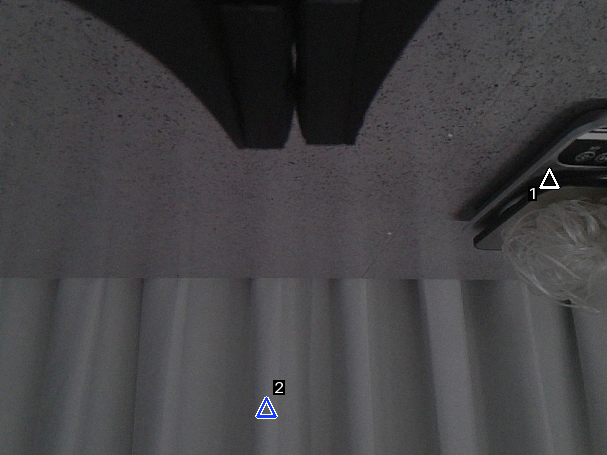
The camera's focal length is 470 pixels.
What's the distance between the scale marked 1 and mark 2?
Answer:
Estimated: 47.3 centimeters.
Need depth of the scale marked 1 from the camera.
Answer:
34.7 centimeters.
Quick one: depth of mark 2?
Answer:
I'd estimate 64.9 centimeters.
